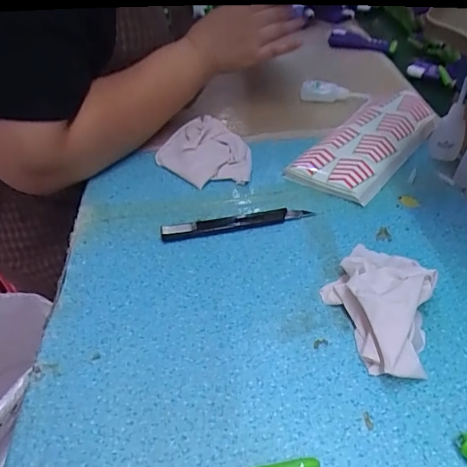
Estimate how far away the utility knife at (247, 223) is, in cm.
43.5
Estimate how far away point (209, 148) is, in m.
0.514
